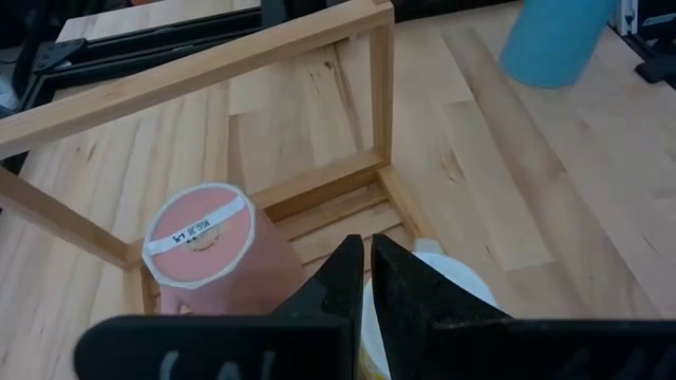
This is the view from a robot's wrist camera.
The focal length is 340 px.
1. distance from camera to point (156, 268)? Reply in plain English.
Its depth is about 19.4 cm.
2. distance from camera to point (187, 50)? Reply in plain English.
Its depth is about 47.1 cm.
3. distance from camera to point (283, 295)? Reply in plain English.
Its depth is about 24.3 cm.
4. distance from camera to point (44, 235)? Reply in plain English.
Its depth is about 33.3 cm.
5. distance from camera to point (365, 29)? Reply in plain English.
Its depth is about 19.3 cm.
